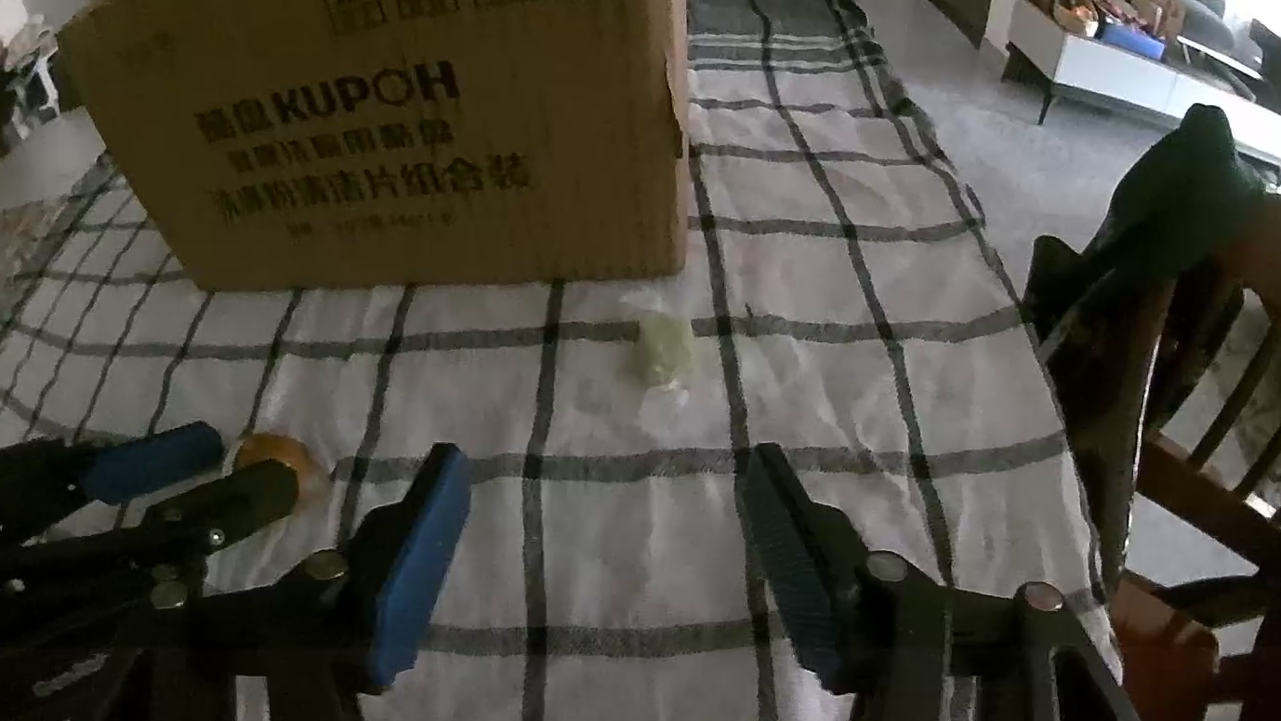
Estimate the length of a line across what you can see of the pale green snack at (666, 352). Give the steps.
Real size ≈ 2.5 cm
Endpoints: (666, 313), (666, 387)
Apparent size = 387 - 313 = 74 px
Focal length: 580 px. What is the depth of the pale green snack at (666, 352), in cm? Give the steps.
Distance = focal length * real size / apparent size = 580 * 2.5 / 74 = 19.6 cm
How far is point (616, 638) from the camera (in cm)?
12.9
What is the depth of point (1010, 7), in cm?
168.7
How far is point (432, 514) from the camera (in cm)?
9.0
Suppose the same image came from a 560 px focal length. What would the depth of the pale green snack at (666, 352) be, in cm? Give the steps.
Distance = focal length * real size / apparent size = 560 * 2.5 / 74 = 18.9 cm
